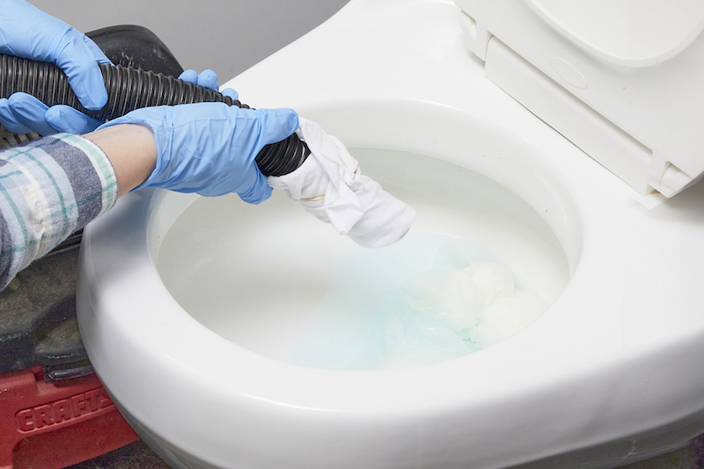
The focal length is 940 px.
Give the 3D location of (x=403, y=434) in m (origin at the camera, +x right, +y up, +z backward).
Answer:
(0.03, -0.13, -0.59)

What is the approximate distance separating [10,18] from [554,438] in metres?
0.51

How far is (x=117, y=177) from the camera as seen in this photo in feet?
2.08

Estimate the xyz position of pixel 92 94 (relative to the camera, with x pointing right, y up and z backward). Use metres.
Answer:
(-0.20, 0.11, -0.69)

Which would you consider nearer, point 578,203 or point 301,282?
point 578,203

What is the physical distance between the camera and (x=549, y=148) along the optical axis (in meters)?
0.80

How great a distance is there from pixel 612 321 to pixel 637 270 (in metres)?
0.06

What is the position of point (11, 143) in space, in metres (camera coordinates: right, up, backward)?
(-0.32, 0.09, -0.87)

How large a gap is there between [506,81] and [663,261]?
0.77 feet

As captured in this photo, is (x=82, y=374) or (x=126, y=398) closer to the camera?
(x=126, y=398)

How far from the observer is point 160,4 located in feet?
3.86

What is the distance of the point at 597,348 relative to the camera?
64 cm

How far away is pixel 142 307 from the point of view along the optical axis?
648 mm

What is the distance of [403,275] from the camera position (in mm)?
919

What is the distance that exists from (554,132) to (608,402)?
263 mm

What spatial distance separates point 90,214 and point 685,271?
425 mm

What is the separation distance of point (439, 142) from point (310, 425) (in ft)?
1.18

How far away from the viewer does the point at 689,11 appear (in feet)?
2.23

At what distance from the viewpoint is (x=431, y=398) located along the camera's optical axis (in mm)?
595

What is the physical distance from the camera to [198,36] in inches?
49.3
